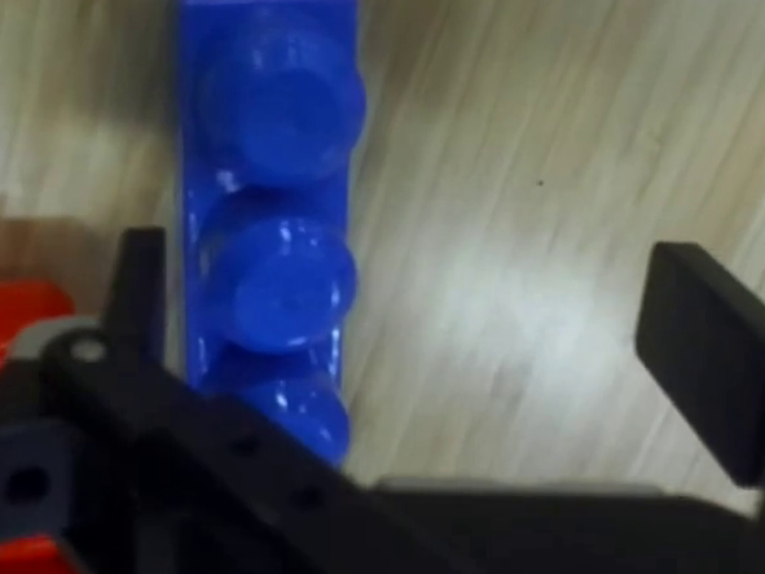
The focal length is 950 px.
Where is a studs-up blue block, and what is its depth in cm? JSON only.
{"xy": [268, 29], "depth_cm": 14.5}
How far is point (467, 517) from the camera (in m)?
0.091
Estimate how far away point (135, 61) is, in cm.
18.1
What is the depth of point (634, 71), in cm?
19.5
